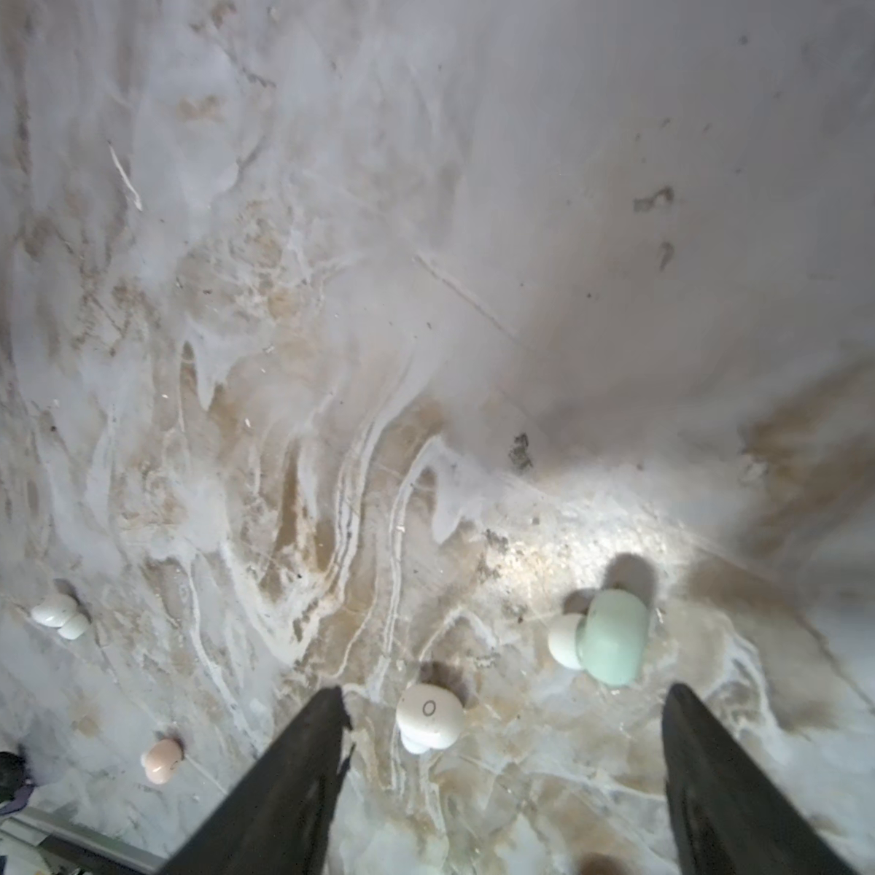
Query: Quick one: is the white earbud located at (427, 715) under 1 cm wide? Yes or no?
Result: no
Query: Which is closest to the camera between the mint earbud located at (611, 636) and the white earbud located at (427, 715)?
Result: the mint earbud
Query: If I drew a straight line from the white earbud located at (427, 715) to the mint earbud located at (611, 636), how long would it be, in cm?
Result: about 6.8 cm
